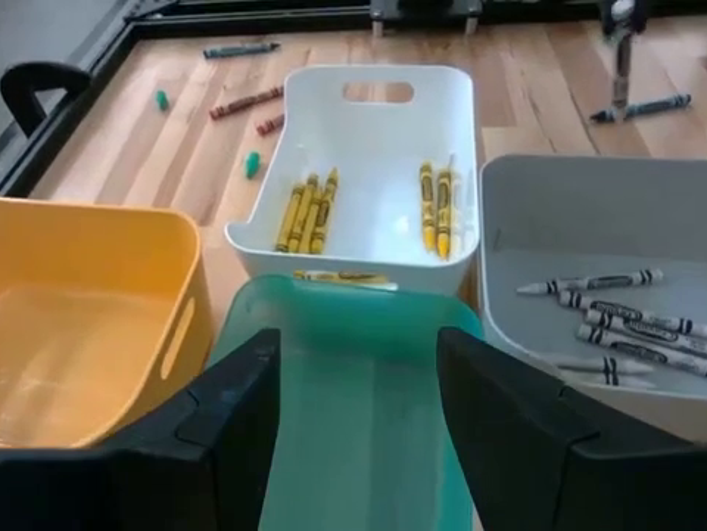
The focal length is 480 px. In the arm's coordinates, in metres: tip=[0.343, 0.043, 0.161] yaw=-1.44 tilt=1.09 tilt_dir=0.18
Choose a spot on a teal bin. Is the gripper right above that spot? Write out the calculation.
Teal bin: at (354, 398)
Where the gripper would land: below the picture
Error right in the picture ~ -0.008 m
Error up in the picture ~ 0.075 m
Picture right, in the arm's axes = (cos(yaw), sin(yaw)) = (cos(-1.44), sin(-1.44)) = (0.130, -0.991)
Picture up, in the arm's axes = (-sin(yaw), cos(yaw)) = (0.991, 0.130)
Move = error right * picture right + error up * picture up = -0.008 * (0.130, -0.991) + 0.075 * (0.991, 0.130) = (0.073, 0.018) m
Goal = tip + move = (0.343, 0.043) + (0.073, 0.018) = (0.416, 0.061) m
Distance to move = sqrt(0.073**2 + 0.018**2) = 0.075 m
Lined up (within 0.02 m)? 0.075 >= 0.02, so no
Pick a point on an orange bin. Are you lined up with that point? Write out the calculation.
Orange bin: at (15, 316)
Where the gripper would land: below the picture
Error right in the picture ~ -0.247 m
Error up in the picture ~ 0.145 m
Picture right, in the arm's axes = (cos(yaw), sin(yaw)) = (cos(-1.44), sin(-1.44)) = (0.130, -0.991)
Picture up, in the arm's axes = (-sin(yaw), cos(yaw)) = (0.991, 0.130)
Move = error right * picture right + error up * picture up = -0.247 * (0.130, -0.991) + 0.145 * (0.991, 0.130) = (0.112, 0.264) m
Goal = tip + move = (0.343, 0.043) + (0.112, 0.264) = (0.455, 0.307) m
Distance to move = sqrt(0.112**2 + 0.264**2) = 0.287 m
Lined up (within 0.02 m)? 0.287 >= 0.02, so no
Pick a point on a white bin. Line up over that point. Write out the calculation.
White bin: at (368, 164)
Where the gripper would land: below the picture
Error right in the picture ~ 0.016 m
Error up in the picture ~ 0.281 m
Picture right, in the arm's axes = (cos(yaw), sin(yaw)) = (cos(-1.44), sin(-1.44)) = (0.130, -0.991)
Picture up, in the arm's axes = (-sin(yaw), cos(yaw)) = (0.991, 0.130)
Move = error right * picture right + error up * picture up = 0.016 * (0.130, -0.991) + 0.281 * (0.991, 0.130) = (0.281, 0.021) m
Goal = tip + move = (0.343, 0.043) + (0.281, 0.021) = (0.624, 0.064) m
Distance to move = sqrt(0.281**2 + 0.021**2) = 0.282 m
Lined up to begin with (within 0.02 m)? 0.282 >= 0.02, so no
